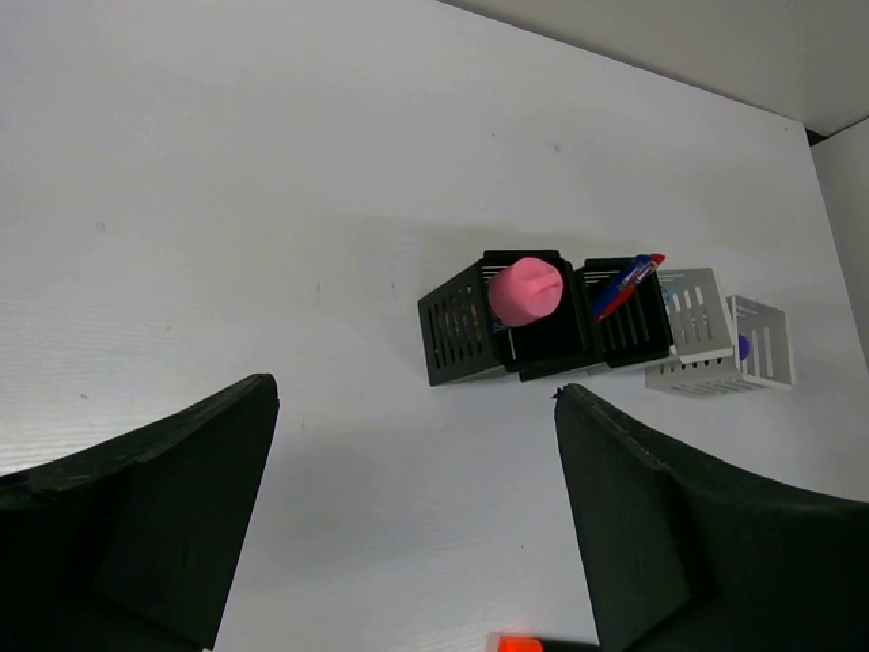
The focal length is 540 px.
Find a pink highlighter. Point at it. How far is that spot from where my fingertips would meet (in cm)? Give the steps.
Where the fingertips would meet: at (412, 390), depth: about 14.9 cm
Pink highlighter: at (526, 291), depth: about 34.7 cm
Ahead = object depth - fingertip depth = 34.7 - 14.9 = 19.8 cm
Right of the fingertips: about 6.5 cm
Down from the fingertips: about -4.2 cm
Straight-line distance = sqrt(ahead^2 + right^2 + down^2) = sqrt(19.8^2 + 6.5^2 + (-4.2)^2) = 21.3 cm
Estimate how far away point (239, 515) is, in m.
0.124
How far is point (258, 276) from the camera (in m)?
0.399
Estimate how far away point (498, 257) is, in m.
0.368
